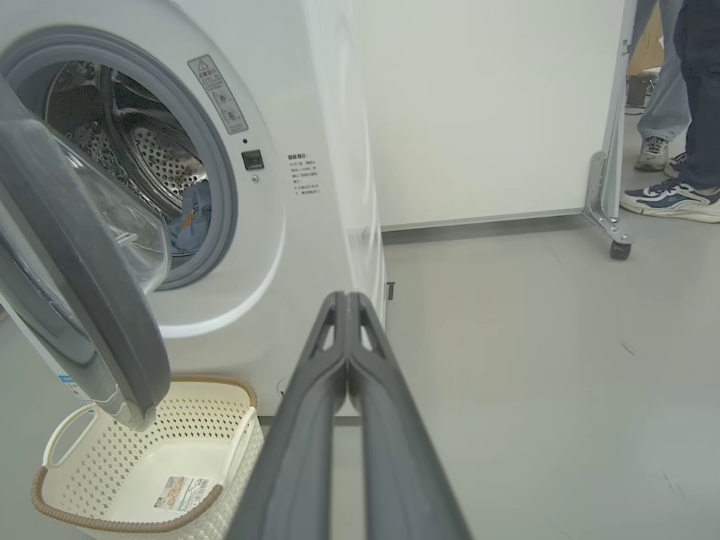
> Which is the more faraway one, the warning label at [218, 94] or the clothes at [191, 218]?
The clothes
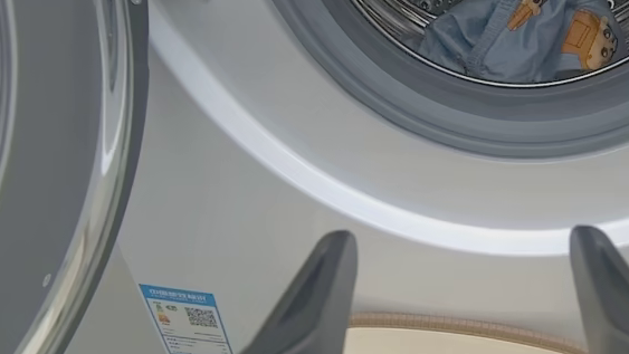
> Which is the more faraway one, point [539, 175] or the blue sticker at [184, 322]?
The blue sticker at [184, 322]
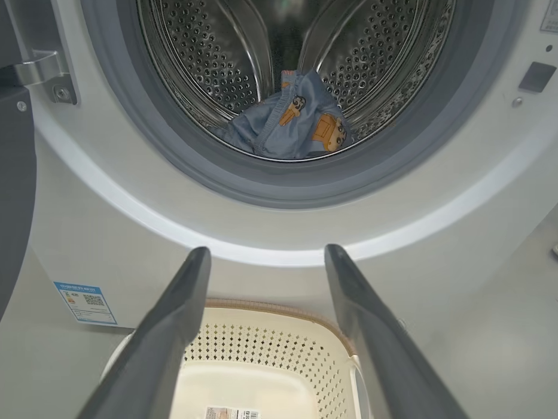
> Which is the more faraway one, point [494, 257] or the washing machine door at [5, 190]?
Point [494, 257]
